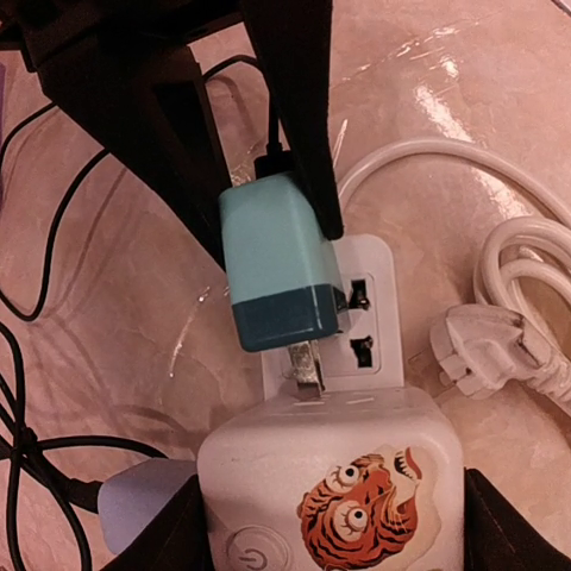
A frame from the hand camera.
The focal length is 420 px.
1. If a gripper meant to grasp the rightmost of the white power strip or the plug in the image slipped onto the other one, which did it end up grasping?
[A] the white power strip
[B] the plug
[B] the plug
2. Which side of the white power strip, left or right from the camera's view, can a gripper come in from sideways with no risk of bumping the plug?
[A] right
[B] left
[A] right
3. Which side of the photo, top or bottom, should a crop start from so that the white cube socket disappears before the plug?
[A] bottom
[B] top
[A] bottom
